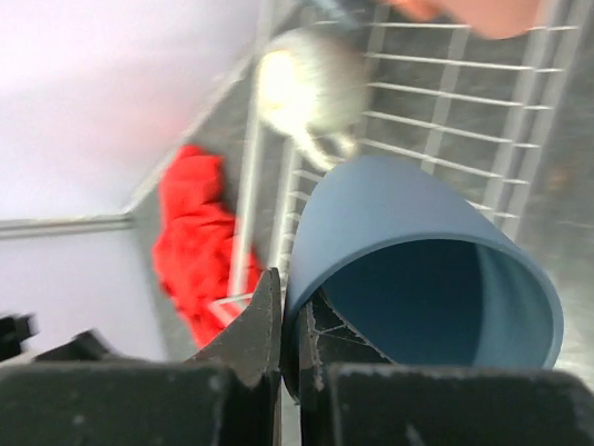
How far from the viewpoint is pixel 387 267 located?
0.602 feet

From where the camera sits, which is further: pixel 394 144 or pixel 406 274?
pixel 394 144

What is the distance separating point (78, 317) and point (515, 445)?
3.416 feet

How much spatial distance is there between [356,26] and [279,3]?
0.662ft

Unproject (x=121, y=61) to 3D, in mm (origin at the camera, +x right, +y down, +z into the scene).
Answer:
(-225, -207, 561)

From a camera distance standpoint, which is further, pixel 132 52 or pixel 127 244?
pixel 127 244

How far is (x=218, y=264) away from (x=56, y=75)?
0.330 m

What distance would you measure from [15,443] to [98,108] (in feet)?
2.244

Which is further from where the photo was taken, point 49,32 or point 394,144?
point 49,32

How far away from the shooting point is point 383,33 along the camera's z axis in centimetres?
45.0

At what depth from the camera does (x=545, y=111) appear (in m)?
0.344

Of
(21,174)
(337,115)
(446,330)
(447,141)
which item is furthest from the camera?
(21,174)

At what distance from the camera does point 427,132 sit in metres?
0.424

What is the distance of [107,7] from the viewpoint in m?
0.480

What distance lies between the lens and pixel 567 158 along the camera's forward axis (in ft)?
1.097

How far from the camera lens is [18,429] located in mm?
31

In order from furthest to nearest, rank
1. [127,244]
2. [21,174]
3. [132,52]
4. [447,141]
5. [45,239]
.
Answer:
[127,244]
[45,239]
[21,174]
[132,52]
[447,141]

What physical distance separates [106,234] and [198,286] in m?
0.452

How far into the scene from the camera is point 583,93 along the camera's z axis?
324 mm

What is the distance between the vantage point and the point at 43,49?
1.664ft

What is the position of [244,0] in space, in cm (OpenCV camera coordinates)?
(-6.4, -26.8, 52.8)

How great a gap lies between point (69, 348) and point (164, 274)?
0.379 m

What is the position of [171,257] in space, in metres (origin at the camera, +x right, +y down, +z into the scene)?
(-0.220, 0.061, 0.763)
